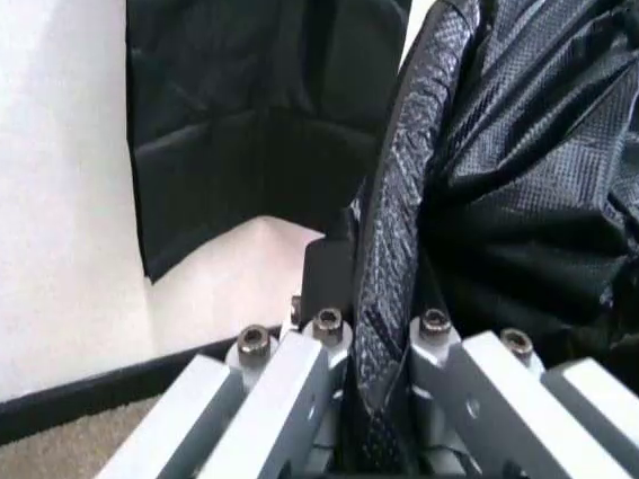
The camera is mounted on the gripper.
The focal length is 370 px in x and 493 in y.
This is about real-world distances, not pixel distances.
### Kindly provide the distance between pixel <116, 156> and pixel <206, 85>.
Around 11.0 centimeters.

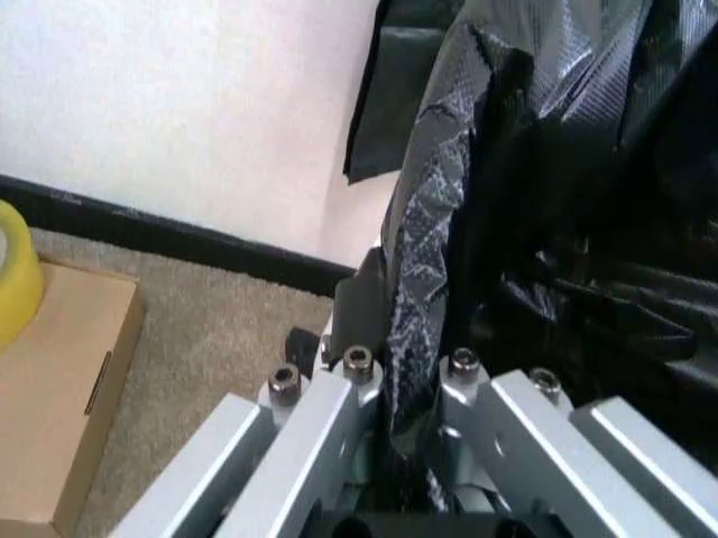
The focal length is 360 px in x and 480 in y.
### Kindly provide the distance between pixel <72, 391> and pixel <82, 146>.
Around 20.2 centimeters.

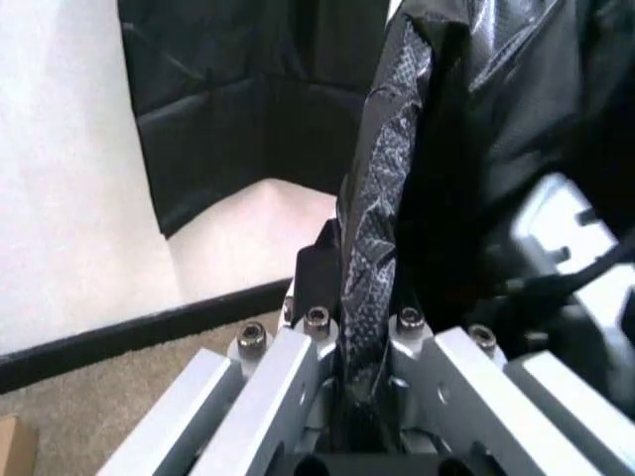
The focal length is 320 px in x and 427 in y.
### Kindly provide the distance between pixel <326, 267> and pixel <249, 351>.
Around 3.9 centimeters.

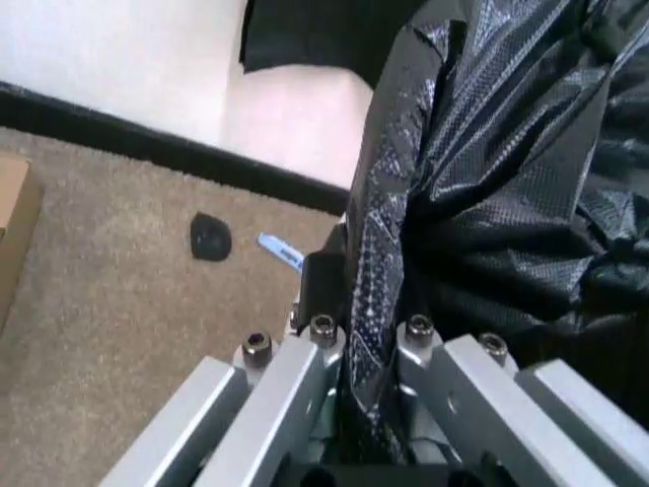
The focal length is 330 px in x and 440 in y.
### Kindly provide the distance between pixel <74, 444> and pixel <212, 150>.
Around 31.9 centimeters.

